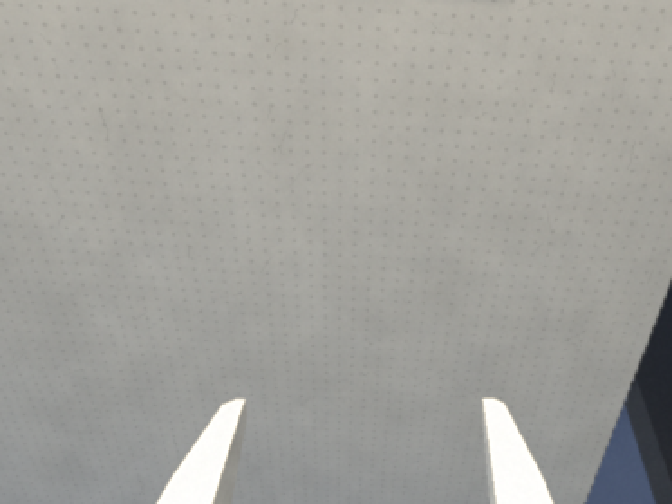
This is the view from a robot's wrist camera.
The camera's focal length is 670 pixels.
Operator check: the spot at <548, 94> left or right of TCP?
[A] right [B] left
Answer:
A
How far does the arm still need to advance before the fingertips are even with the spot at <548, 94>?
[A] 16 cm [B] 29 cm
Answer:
B
